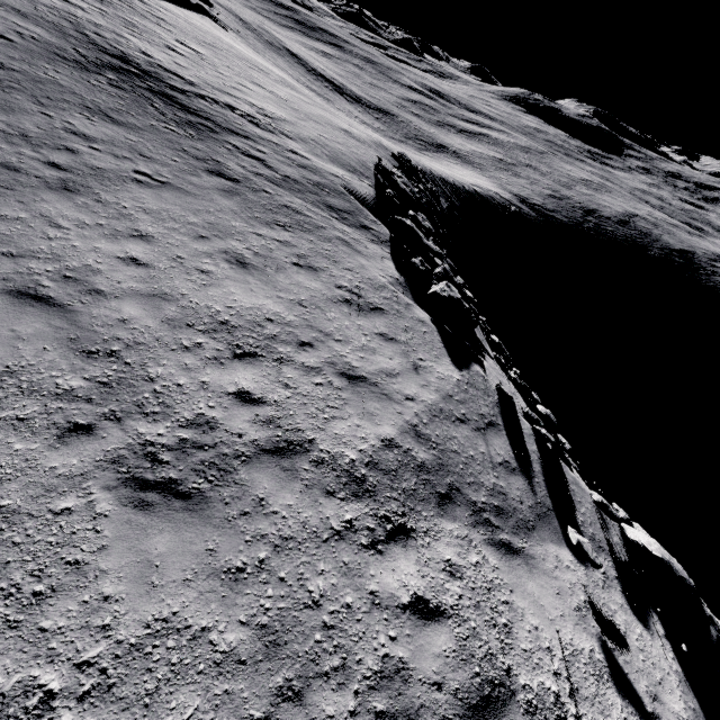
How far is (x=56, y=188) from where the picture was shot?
8.32 m

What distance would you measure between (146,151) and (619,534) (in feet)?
55.0

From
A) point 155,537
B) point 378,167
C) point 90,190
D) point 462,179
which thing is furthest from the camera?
point 462,179

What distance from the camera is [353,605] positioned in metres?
4.54

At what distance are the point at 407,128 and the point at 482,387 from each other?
77.7 m

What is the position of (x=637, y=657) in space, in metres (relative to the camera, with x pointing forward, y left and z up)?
(6.04, -4.65, -4.99)

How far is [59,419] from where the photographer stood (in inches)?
193

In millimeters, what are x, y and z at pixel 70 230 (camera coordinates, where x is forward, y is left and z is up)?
(7523, 6054, 2715)

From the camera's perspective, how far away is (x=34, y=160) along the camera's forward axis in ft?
28.6

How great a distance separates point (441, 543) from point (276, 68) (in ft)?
193

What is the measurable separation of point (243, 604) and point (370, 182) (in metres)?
19.5

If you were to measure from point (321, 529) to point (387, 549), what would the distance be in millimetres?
1043

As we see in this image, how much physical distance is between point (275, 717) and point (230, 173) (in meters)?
13.6

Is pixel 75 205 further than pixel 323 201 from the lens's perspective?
No

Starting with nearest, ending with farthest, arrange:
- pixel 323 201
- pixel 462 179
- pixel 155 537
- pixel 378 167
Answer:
1. pixel 155 537
2. pixel 323 201
3. pixel 378 167
4. pixel 462 179

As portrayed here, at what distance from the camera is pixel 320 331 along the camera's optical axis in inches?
325

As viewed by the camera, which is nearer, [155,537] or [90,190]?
[155,537]

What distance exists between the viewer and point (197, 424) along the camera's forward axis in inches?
217

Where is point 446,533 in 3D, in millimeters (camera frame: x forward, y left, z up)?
(6059, -1448, -2925)

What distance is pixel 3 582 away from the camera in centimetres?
363

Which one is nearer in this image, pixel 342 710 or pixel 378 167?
pixel 342 710

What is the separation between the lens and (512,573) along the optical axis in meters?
6.11

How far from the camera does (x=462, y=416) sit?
827cm
